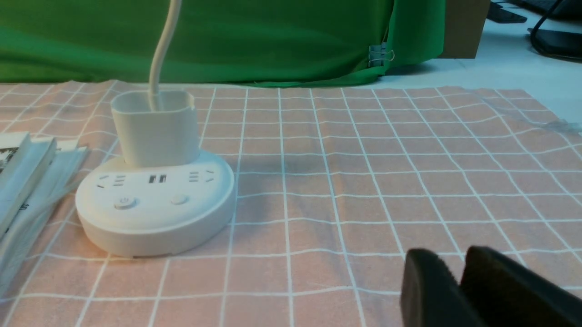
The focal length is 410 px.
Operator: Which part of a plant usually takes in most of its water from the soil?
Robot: The roots usually take in most of a plant's water.
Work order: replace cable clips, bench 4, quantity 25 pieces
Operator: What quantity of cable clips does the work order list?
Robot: The work order lists 25 pieces.
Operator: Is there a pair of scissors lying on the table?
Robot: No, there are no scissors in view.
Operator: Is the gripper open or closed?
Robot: Closed or nearly closed
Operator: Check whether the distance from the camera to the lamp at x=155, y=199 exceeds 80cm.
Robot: No.
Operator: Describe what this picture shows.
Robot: A white round-based device with two buttons, a cup-shaped holder and a thin stem stands on a pinkish-brown cloth with a pale grid, with green fabric behind it and dark gripper fingers at the lower right.
